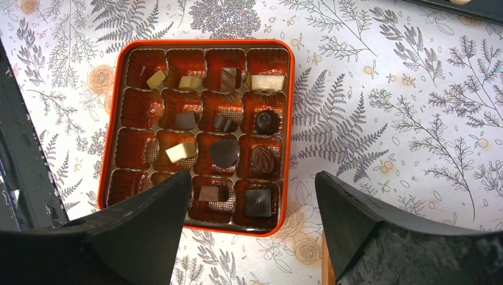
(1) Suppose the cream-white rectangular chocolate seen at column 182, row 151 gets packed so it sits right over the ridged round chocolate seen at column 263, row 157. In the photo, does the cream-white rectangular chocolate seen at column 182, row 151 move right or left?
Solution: right
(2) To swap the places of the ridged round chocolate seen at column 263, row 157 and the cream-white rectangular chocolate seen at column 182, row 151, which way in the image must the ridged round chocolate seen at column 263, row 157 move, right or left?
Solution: left
